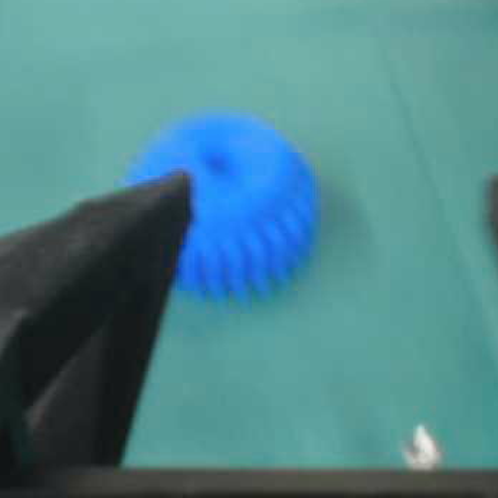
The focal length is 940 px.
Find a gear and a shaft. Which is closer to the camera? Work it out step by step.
Gear: at (231, 200), depth ≈ 36.5 cm
Shaft: at (423, 446), depth ≈ 32.8 cm
Depths: 32.8 < 36.5
Closer to the camera: shaft
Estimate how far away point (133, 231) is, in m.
0.124
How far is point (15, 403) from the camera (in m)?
0.091
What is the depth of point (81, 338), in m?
0.109
